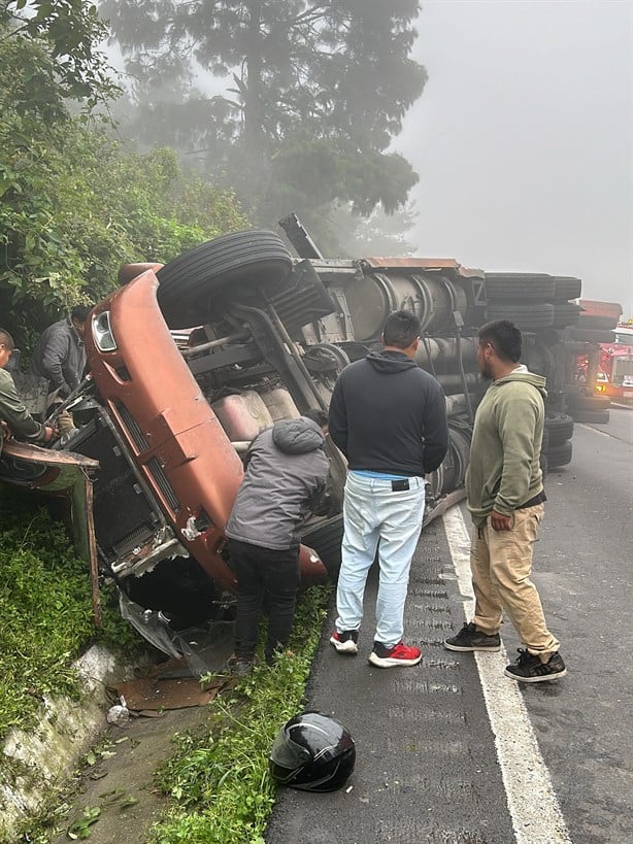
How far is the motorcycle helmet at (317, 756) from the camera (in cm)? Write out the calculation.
Edge pixels: (270, 751), (356, 751)
Actual size: about 29.5 cm
Apparent size = 356 - 270 = 86 px
Focal length: about 690 px
Distance = focal length * actual size / apparent size = 690 * 29.5 / 86 = 236.7 cm
